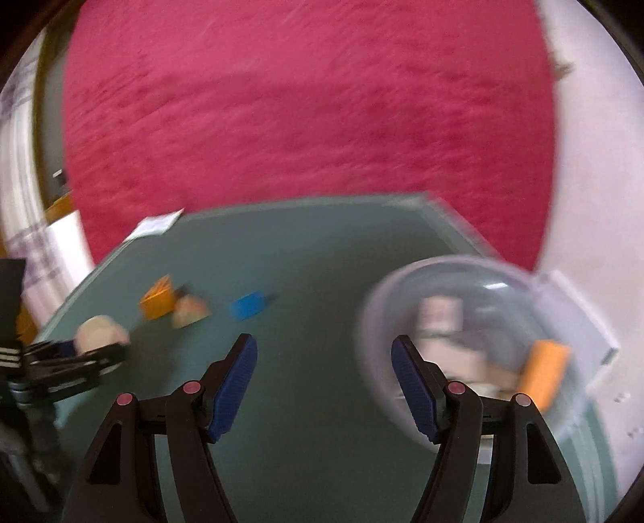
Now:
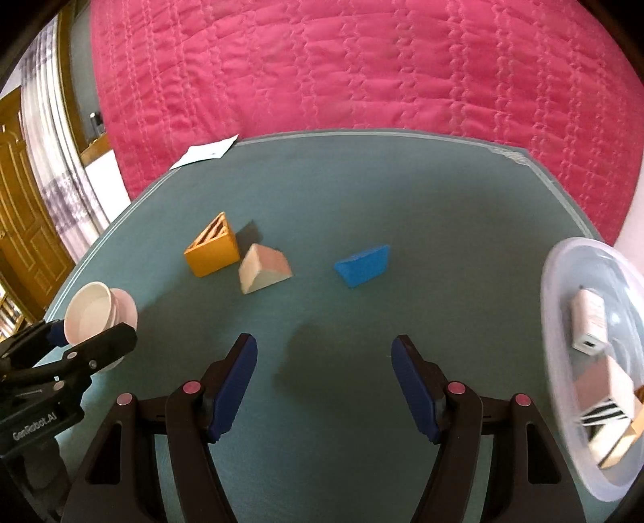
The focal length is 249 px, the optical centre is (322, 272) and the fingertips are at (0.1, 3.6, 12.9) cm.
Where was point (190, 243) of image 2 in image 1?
[143, 296]
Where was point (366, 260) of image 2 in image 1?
[247, 300]
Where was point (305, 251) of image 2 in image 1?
[220, 297]
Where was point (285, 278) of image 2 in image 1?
[205, 316]
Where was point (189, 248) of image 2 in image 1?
[143, 299]
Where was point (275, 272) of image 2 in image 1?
[199, 312]
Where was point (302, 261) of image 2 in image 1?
[216, 304]
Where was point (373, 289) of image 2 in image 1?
[256, 319]
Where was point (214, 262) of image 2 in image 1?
[161, 309]
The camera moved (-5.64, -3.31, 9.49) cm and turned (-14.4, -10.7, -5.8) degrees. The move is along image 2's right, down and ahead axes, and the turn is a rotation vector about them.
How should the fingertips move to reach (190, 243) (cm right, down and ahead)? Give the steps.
In image 1: (143, 296)
Lens distortion: too large to triangulate
Depth by eye ≈ 23.4 cm
Right of the camera ≈ -14.0 cm
Down from the camera ≈ -3.0 cm
Offset = (right, down, depth) - fingertips = (-14.0, -3.0, 23.4) - (0.1, 3.6, 12.9) = (-14.1, -6.6, 10.5) cm
Between the fingers? no
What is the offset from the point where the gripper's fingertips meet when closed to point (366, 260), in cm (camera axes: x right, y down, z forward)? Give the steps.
In image 1: (247, 300)
Lens distortion: small
Without the rotation = (247, 300) rotated by (14.4, 10.7, 5.8) degrees = (296, 232)
Parallax in x = 296 - 366 = -70 px
Pixels from centre = 296 - 322 = -26 px
Depth = (focal length · move right - pixels from centre · move ahead) / parallax = (249 · (-5.64) - (-26) · 9.49) / (-70) = (-1404.36 - (-246.74)) / (-70) = -1157.62 / (-70) = 16.5 cm
Right of the camera = (x - centre x) · depth / focal length = (366 - 322) · 16.5 / 249 = 2.9 cm
Down from the camera = (y - centre y) · depth / focal length = (260 - 272) · 16.5 / 249 = -0.8 cm
Offset = (right, down, depth) - fingertips = (2.9, -0.8, 16.5) - (0.1, 3.6, 12.9) = (2.8, -4.4, 3.6) cm
Between the fingers? no
